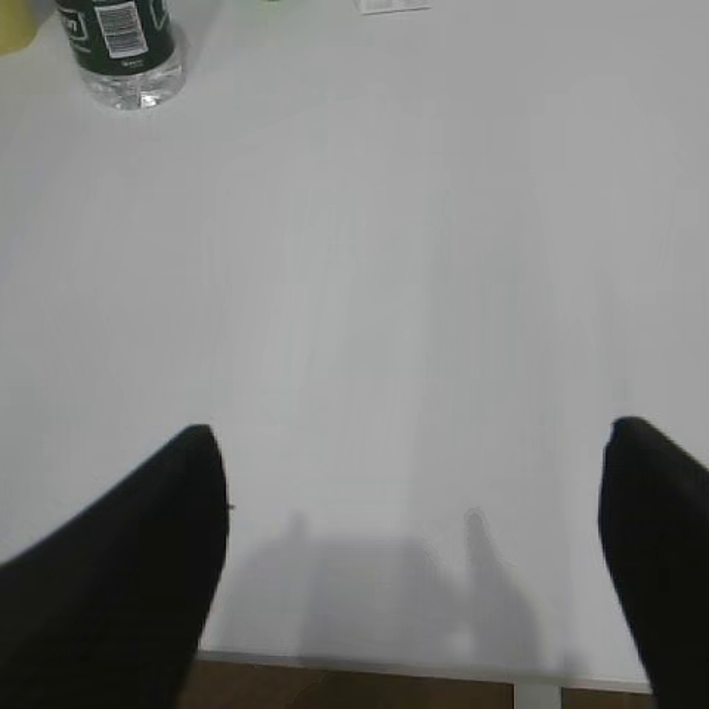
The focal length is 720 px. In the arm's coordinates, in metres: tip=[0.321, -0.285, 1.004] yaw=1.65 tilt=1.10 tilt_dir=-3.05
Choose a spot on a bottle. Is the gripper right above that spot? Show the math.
Bottle: pixel (123, 48)
Spot straight below the gripper: (423, 700)
Offset right in the image ≈ -0.155 m
Offset up in the image ≈ 0.307 m
Image right, in the arm's axes = (cos(yaw), sin(yaw)) = (cos(1.65), sin(1.65)) = (-0.079, 0.997)
Image up, in the arm's axes = (-sin(yaw), cos(yaw)) = (-0.997, -0.079)
Move = offset right × image right + offset up × image up = -0.155 × (-0.079, 0.997) + 0.307 × (-0.997, -0.079) = (-0.294, -0.179) m
Target = tip + move = (0.321, -0.285) + (-0.294, -0.179) = (0.027, -0.464) m
Length of the move = √((-0.294)² + (-0.179)²) = 0.344 m
Lined up (within 0.02 m)? 0.344 ≥ 0.02, so no
